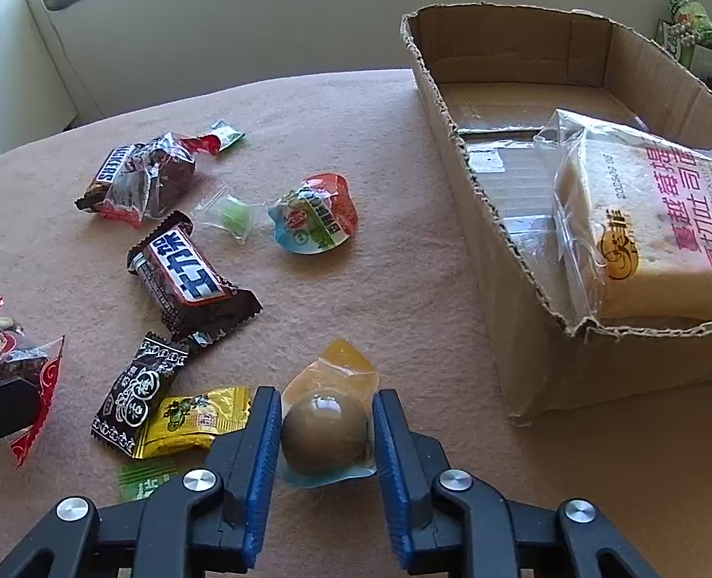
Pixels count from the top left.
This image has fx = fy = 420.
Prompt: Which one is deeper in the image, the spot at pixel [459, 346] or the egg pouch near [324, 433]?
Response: The spot at pixel [459, 346], it's more distant.

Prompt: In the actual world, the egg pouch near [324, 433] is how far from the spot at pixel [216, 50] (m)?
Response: Roughly 0.736m.

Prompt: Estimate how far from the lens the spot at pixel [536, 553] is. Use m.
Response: It's roughly 0.063m from the lens.

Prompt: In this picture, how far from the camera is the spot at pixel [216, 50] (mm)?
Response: Roughly 629mm.

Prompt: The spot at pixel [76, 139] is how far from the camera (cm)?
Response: I'd estimate 32.0cm.

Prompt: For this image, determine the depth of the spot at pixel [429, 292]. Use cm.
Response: About 17.2cm from the camera.

